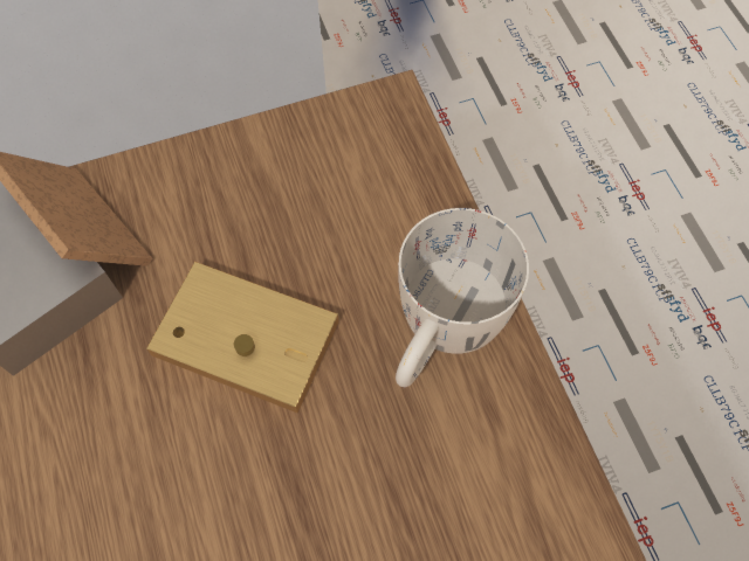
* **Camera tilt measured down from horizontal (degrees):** 64 deg
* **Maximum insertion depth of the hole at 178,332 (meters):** 0.010 m
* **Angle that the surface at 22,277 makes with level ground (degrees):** 0 deg
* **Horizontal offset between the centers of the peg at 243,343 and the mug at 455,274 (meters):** 0.142 m
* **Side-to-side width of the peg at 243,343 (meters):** 0.013 m
